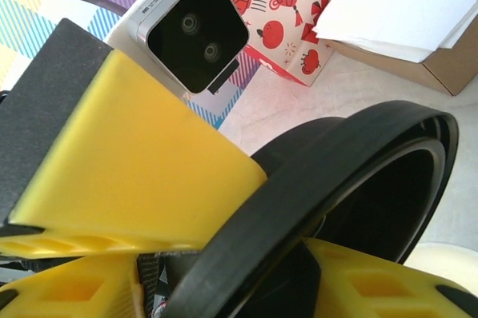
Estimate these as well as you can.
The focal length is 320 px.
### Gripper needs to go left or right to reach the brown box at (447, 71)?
Right.

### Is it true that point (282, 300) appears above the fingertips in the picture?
No.

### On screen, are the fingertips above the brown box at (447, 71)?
No.

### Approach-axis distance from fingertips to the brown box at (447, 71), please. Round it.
8 in.

